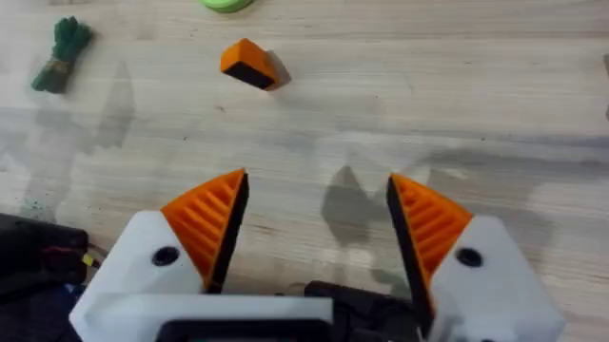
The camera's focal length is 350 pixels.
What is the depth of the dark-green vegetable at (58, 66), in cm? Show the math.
Physical size ≈ 9.8 cm
Edge pixels: (49, 92), (77, 20)
Apparent size = √((77 - 49)² + (92 - 20)²) = 77 px
Distance = focal length · physical size / apparent size = 350 · 9.8 / 77 = 44.5 cm
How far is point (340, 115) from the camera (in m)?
0.345
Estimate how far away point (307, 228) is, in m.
0.358
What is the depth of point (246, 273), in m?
0.380
